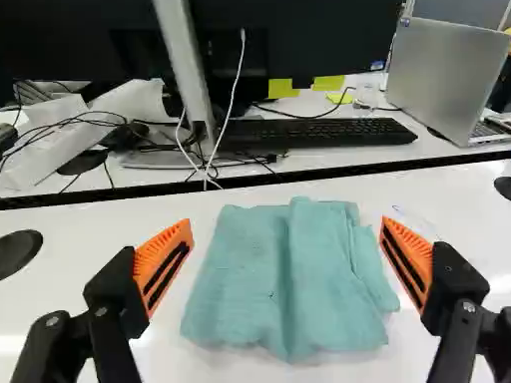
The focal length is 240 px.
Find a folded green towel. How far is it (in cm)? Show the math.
Position in the image: (286, 282)
Opposite edges: (202, 261), (396, 296)
Apparent span = sqrt((396 - 202)^2 + (296 - 261)^2) = 197 px
Real span: about 23.4 cm
Distance from the camera = focal length * real span / apparent span = 240 * 23.4 / 197 = 28.5 cm
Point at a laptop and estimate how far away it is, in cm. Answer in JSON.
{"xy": [446, 73], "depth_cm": 52.5}
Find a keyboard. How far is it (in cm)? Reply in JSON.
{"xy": [317, 133], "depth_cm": 52.6}
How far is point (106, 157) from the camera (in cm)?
48.1
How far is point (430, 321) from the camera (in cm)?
11.8
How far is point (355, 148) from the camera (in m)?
0.54
